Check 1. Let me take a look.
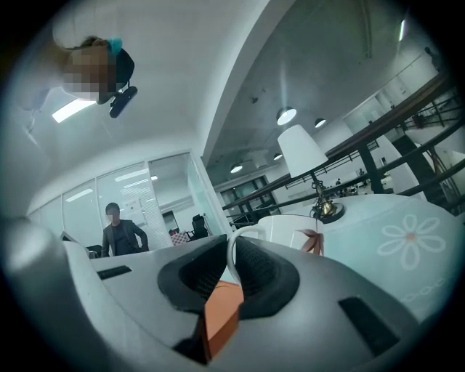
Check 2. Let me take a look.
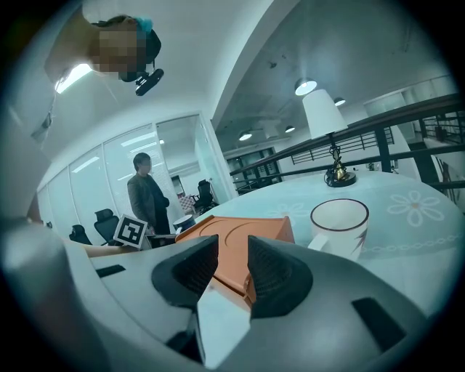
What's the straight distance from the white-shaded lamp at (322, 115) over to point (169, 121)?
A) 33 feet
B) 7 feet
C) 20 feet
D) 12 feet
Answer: B) 7 feet
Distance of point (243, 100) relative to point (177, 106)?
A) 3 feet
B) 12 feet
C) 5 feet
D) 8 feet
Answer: D) 8 feet
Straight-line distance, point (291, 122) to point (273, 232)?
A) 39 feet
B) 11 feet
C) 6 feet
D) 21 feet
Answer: D) 21 feet
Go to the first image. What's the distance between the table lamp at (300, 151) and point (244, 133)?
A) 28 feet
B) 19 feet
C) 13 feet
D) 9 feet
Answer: C) 13 feet
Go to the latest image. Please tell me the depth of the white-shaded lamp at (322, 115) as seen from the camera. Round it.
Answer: 1 foot
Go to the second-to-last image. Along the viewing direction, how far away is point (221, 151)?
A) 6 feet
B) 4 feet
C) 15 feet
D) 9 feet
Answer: C) 15 feet
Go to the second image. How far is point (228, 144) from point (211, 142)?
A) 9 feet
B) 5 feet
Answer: A) 9 feet
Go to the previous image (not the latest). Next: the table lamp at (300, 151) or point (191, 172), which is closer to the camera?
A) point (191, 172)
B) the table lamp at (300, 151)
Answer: B) the table lamp at (300, 151)
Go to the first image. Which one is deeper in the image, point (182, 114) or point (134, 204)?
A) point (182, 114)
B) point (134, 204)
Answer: A) point (182, 114)
